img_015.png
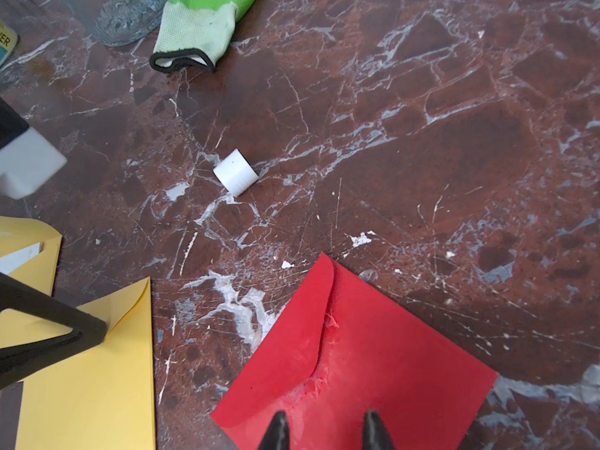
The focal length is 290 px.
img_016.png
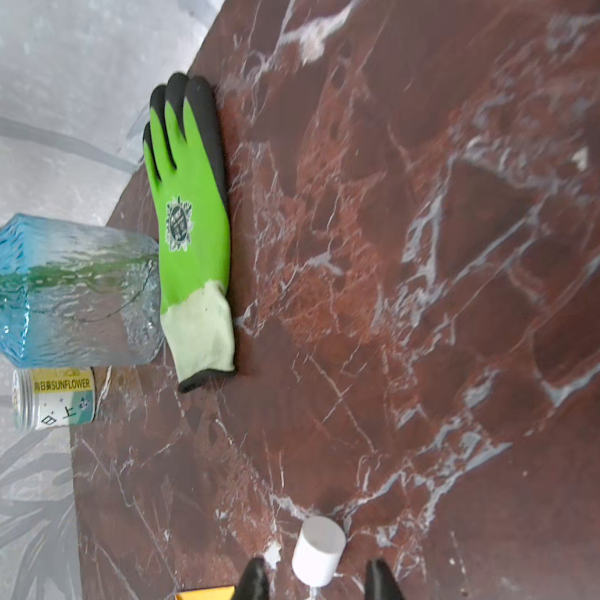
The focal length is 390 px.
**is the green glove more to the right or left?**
Left.

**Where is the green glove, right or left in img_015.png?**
Left.

